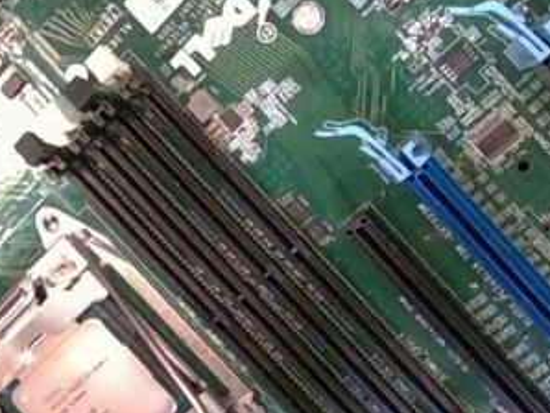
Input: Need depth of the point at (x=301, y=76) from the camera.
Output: roughly 19.6 cm
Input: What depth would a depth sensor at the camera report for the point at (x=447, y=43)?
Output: roughly 19.0 cm
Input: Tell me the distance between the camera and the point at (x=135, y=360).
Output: roughly 20.9 cm
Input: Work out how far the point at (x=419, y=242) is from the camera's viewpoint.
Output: roughly 19.9 cm
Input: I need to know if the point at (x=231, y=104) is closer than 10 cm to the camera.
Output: no
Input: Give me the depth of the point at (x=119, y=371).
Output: roughly 21.0 cm
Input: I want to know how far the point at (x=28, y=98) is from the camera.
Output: roughly 20.6 cm
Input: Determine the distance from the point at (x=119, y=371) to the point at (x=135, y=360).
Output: roughly 0.7 cm
